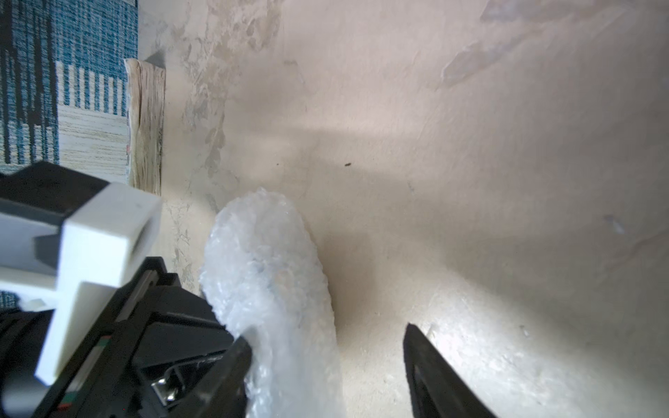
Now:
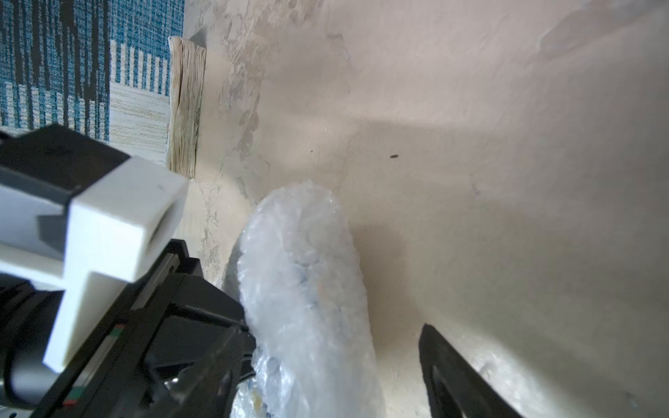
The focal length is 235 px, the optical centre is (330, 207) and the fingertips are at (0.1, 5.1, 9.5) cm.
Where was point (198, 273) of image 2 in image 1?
[177, 284]
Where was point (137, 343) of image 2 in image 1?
[124, 349]
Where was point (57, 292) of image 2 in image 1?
[45, 312]
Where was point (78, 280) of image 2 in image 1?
[70, 291]
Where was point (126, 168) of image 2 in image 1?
[107, 191]
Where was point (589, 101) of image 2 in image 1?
[478, 116]
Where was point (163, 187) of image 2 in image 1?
[140, 205]
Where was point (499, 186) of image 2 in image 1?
[427, 183]
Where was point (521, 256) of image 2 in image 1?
[446, 236]
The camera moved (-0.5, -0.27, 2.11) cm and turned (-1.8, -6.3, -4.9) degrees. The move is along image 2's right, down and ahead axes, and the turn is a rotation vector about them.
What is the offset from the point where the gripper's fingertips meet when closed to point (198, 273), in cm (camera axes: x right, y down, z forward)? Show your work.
Match in image 1: (177, 284)
Lens distortion: small, but non-square pixels can throw off triangulation
Estimated depth ≈ 16.7 cm
Right of the camera ≈ -9.4 cm
Down from the camera ≈ 4.4 cm
Offset = (right, down, depth) - fingertips = (-9.4, 4.4, 16.7) - (0.1, 5.1, 9.5) = (-9.5, -0.7, 7.2) cm
Between the fingers? no
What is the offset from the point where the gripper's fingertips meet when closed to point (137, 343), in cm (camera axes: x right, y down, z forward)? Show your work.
Match in image 1: (124, 349)
Lens distortion: small, but non-square pixels can throw off triangulation
Estimated depth ≈ 11.0 cm
Right of the camera ≈ -9.1 cm
Down from the camera ≈ 6.0 cm
Offset = (right, down, depth) - fingertips = (-9.1, 6.0, 11.0) - (0.1, 5.1, 9.5) = (-9.2, 0.9, 1.5) cm
Between the fingers? no
